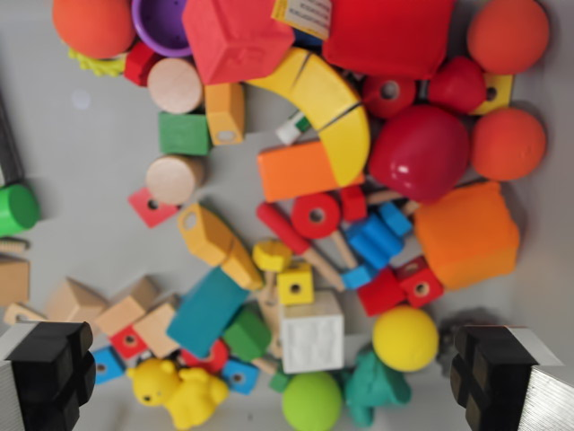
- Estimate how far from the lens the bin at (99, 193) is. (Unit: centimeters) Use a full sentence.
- Relative to the camera, the bin at (99, 193) sits at a depth of 43.5 cm.
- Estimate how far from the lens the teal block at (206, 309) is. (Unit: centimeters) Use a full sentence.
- Relative to the camera, the teal block at (206, 309) sits at a depth of 43.4 cm.
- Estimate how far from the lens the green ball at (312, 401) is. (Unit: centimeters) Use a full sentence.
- Relative to the camera, the green ball at (312, 401) sits at a depth of 45.1 cm.
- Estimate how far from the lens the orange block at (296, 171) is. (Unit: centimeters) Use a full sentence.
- Relative to the camera, the orange block at (296, 171) sits at a depth of 40.6 cm.
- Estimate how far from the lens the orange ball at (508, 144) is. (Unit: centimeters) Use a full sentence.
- Relative to the camera, the orange ball at (508, 144) sits at a depth of 37.5 cm.
